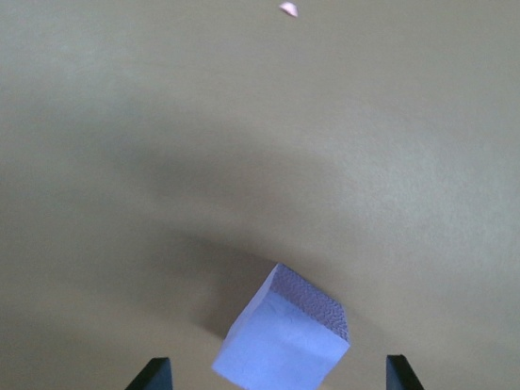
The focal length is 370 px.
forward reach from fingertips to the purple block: 5 centimetres
